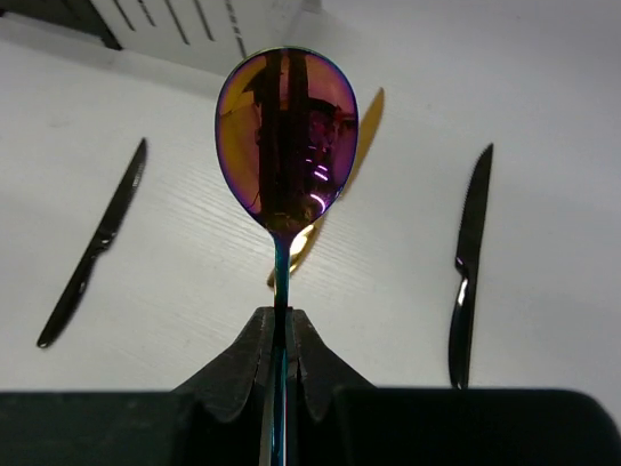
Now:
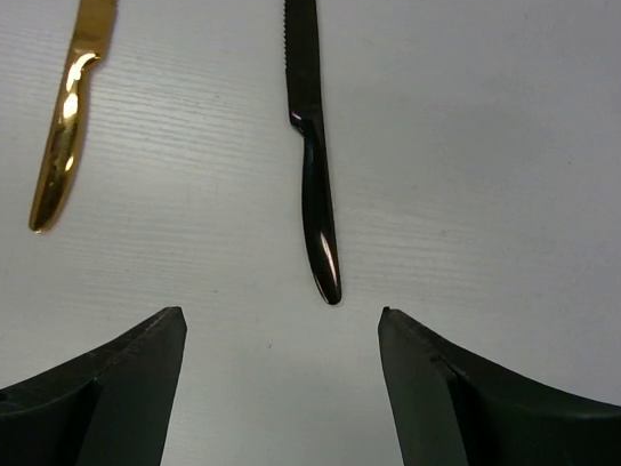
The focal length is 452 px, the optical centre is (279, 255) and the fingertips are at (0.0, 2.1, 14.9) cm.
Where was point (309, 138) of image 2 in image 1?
[465, 276]
